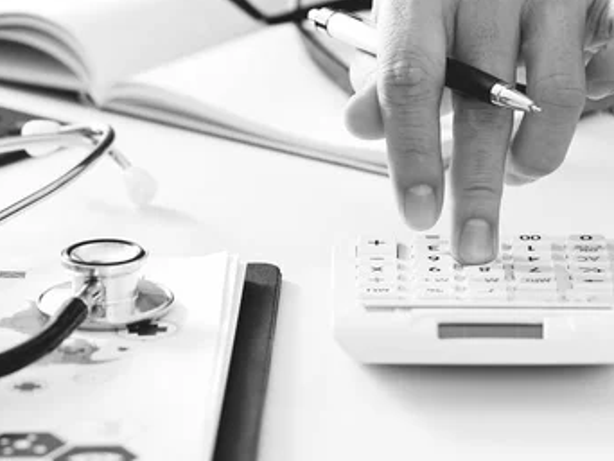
- Let me know whether the silver pen exceeds 0.9 inches in width. Reply YES or NO.
- NO
- How far do you reckon the silver pen @ (x=451, y=76) is from the stethoscope chest piece @ (x=108, y=286) (inches)? Reply in plain English.
- The actual distance between the silver pen @ (x=451, y=76) and the stethoscope chest piece @ (x=108, y=286) is close to 5.9 inches.
- What's the minimum gripper opening that fits around the stethoscope chest piece (inches)? Reply in plain English.
- The true width of the stethoscope chest piece is 1.7 inches.
- How far off is the silver pen from whoever took this picture (inches)? Reply in plain English.
- The silver pen is at a depth of 29.2 inches.
